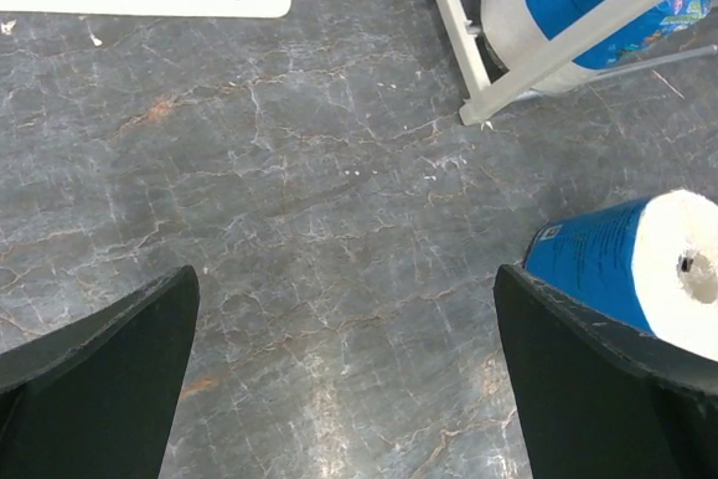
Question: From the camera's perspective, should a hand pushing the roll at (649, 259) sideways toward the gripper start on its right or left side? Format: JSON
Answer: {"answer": "right"}

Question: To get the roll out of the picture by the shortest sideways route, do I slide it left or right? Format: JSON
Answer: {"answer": "right"}

